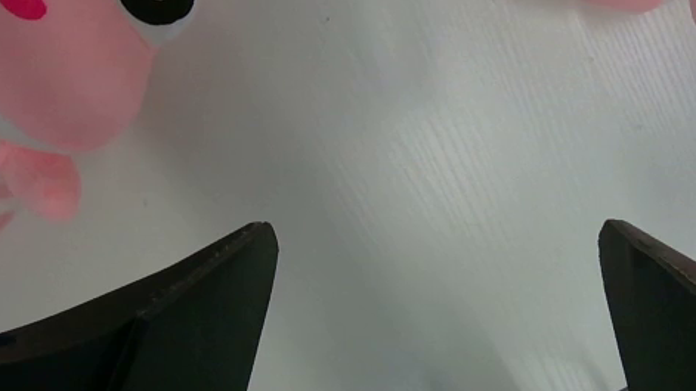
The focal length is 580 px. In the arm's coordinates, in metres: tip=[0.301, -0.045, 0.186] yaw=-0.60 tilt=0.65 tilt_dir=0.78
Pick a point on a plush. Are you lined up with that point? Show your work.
Plush: at (64, 11)
Going straight down, the gripper lands at: (395, 126)
Gap right in the picture ≈ -0.122 m
Gap up in the picture ≈ 0.060 m
Picture right, in the arm's axes = (cos(yaw), sin(yaw)) = (cos(-0.60), sin(-0.60)) = (0.825, -0.565)
Picture up, in the arm's axes = (-sin(yaw), cos(yaw)) = (0.565, 0.825)
Move = gap right × picture right + gap up × picture up = -0.122 × (0.825, -0.565) + 0.060 × (0.565, 0.825) = (-0.067, 0.118) m
Goal = tip + move = (0.301, -0.045) + (-0.067, 0.118) = (0.234, 0.073) m
Distance to move = √((-0.067)² + 0.118²) = 0.136 m
Lined up (within 0.02 m)? 0.136 ≥ 0.02, so no
